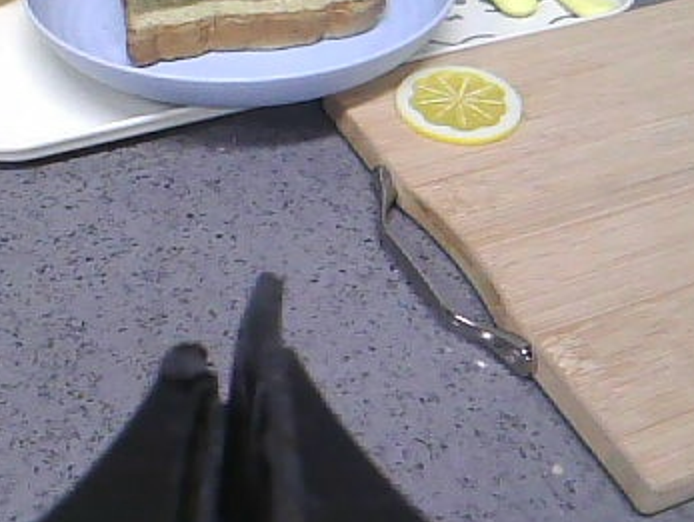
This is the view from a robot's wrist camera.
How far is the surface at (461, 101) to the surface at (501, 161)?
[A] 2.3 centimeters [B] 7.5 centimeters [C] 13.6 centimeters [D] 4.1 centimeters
D
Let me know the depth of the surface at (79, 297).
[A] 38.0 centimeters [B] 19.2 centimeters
A
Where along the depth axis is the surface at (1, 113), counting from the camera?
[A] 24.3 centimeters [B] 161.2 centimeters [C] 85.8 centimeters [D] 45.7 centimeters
D
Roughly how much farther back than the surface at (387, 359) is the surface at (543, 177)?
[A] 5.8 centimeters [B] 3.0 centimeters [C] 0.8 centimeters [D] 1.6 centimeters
A
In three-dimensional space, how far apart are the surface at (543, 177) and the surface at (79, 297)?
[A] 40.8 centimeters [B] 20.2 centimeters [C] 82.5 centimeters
B
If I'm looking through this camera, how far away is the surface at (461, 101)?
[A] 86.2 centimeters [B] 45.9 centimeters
B
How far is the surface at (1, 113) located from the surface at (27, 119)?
1.5 centimeters
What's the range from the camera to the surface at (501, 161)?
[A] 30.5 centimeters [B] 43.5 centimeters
B
